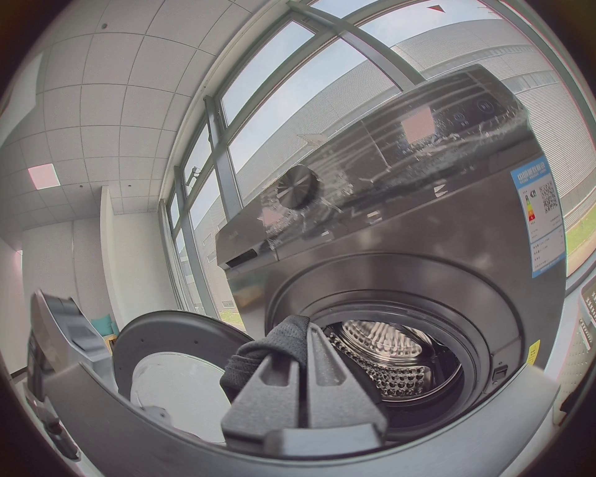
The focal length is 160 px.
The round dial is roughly 6.1 cm across.
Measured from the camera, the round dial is 19.7 cm away.
